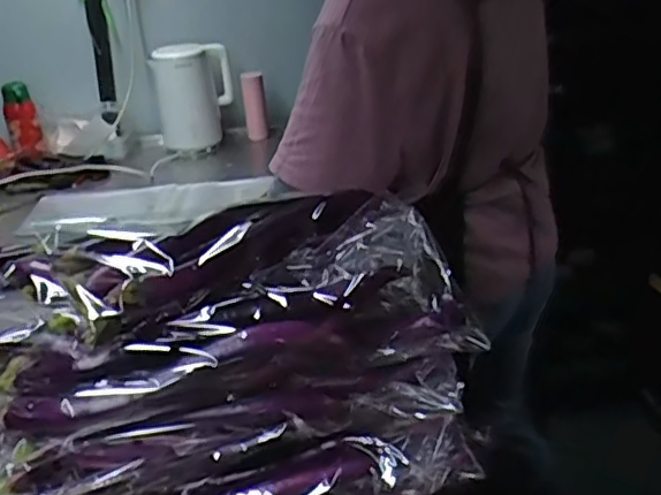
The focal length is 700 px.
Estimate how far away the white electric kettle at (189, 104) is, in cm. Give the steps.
Edge pixels: (189, 43), (189, 151)
True size ≈ 27.2 cm
Size in pixels = 151 − 43 = 108 px
Distance = focal length × true size / size in pixels = 700 × 27.2 / 108 = 176.3 cm
